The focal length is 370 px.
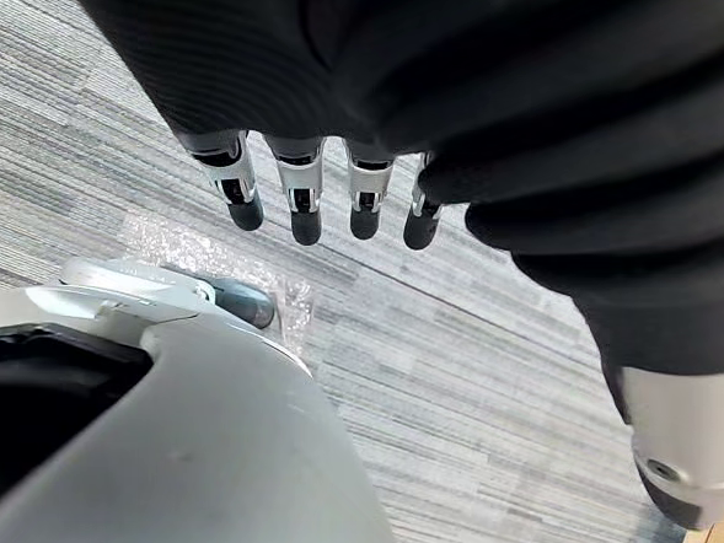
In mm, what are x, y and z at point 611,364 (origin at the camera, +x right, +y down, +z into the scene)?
(57, 21, 81)

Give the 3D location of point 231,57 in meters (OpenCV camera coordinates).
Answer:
(-0.022, -0.036, 0.064)

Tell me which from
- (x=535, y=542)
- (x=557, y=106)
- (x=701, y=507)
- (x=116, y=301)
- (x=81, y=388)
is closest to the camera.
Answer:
(x=557, y=106)

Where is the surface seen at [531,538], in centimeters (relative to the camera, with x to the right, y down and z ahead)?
(36.8, 57.8, 77.0)

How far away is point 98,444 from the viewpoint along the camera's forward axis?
0.268ft

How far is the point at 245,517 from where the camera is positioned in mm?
78

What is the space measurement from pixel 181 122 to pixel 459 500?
2.723 ft

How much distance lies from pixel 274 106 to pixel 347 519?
0.093 m

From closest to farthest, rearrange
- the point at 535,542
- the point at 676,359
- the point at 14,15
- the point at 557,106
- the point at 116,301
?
the point at 557,106 < the point at 676,359 < the point at 116,301 < the point at 14,15 < the point at 535,542

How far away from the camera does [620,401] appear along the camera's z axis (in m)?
0.090

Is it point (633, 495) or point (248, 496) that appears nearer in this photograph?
point (248, 496)

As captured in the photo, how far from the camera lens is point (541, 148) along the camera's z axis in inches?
2.04

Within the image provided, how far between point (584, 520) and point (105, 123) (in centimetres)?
118.9

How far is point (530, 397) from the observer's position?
0.729m

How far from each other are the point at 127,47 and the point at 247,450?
0.292 ft

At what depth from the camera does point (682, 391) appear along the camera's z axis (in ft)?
0.240

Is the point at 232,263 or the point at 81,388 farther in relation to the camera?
the point at 232,263

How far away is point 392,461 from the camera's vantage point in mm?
676

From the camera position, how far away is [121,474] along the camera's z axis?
0.251 ft

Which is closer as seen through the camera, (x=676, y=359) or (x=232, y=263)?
(x=676, y=359)

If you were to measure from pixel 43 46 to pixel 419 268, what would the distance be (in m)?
0.625

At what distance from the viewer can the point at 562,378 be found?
2.435 ft

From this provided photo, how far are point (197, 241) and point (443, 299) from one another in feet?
1.377
